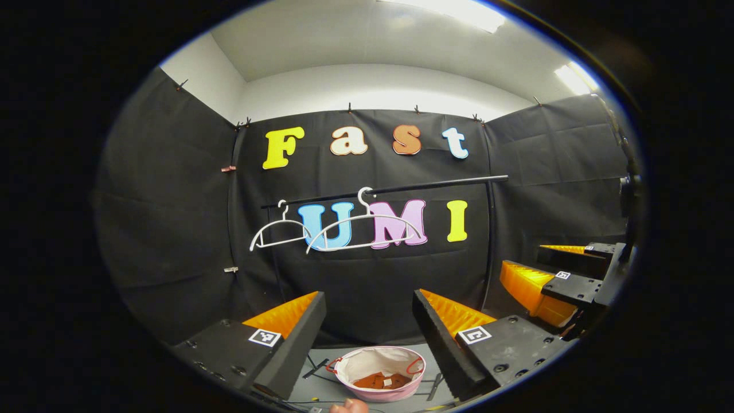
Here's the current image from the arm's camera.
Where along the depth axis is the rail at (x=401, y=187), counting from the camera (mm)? 518
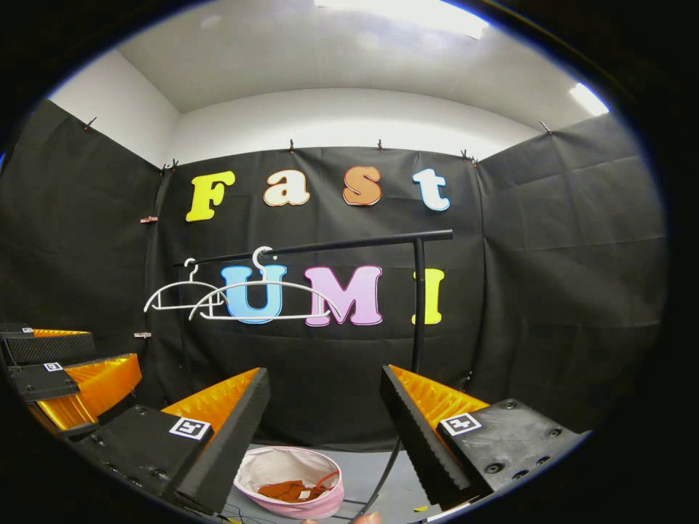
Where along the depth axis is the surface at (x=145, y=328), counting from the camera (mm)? 825
